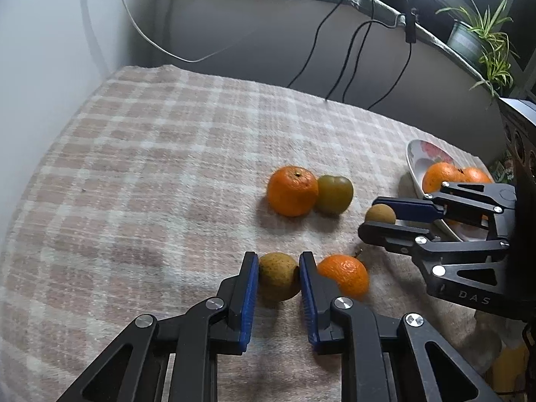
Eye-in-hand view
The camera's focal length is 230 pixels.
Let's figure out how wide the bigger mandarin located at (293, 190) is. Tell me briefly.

3.8cm

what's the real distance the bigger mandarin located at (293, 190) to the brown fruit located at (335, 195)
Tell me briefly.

Best guess: 3.8cm.

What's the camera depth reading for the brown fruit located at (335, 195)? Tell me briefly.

Roughly 18.0cm.

